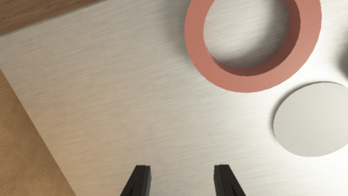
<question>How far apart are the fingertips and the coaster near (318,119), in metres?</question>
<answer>Looks like 0.181 m.</answer>
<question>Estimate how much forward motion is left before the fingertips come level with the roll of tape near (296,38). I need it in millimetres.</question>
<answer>I'd say 104 mm.</answer>
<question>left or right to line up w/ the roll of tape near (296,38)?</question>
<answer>The roll of tape near (296,38)? right.</answer>
